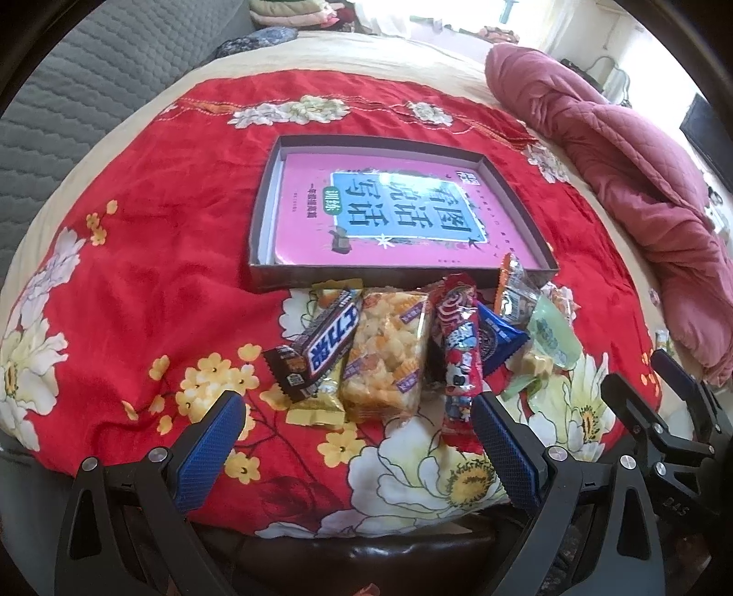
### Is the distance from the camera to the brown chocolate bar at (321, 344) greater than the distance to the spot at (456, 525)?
Nope

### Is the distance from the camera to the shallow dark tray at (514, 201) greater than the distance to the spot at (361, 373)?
Yep

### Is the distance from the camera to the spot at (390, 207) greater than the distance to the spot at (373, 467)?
Yep

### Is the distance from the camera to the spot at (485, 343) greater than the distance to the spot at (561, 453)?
Yep

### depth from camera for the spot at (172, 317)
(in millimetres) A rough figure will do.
I'd say 187 millimeters.

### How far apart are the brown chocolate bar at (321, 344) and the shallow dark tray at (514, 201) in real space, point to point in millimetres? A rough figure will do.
The distance is about 312 millimeters.

